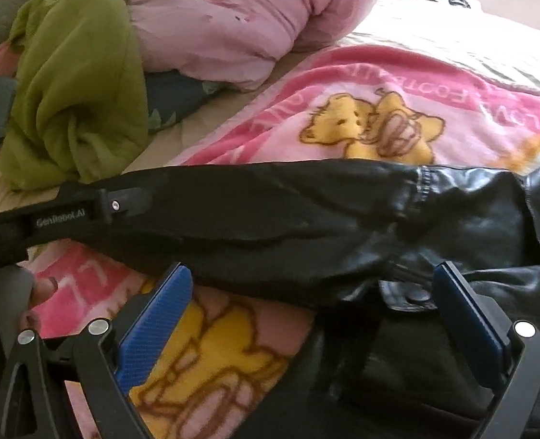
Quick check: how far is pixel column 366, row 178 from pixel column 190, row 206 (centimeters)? Roughly 18 cm.
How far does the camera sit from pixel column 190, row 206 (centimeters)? Roughly 30 cm.
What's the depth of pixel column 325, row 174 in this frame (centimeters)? Roughly 30 cm.
